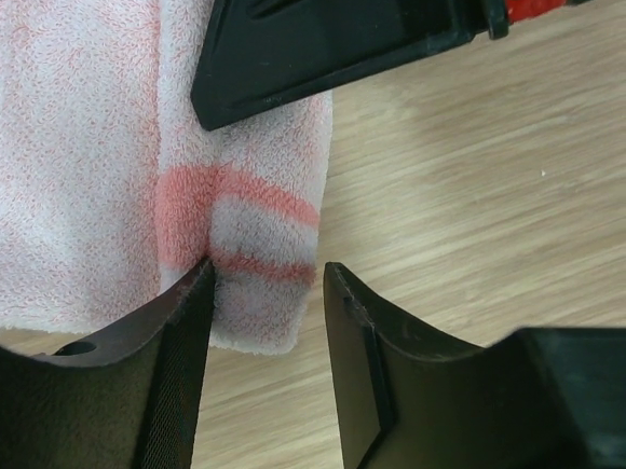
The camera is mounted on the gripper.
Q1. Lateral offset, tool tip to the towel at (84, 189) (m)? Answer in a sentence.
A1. Compared with the fingertips, the towel sits off to the side by 0.062 m left.

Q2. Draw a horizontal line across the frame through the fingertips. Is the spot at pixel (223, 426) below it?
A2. Yes.

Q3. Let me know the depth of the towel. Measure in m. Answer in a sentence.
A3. In this image, the depth of the towel is roughly 0.140 m.

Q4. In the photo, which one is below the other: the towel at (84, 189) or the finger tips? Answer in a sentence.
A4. The finger tips appear below the towel at (84, 189) in the photo.

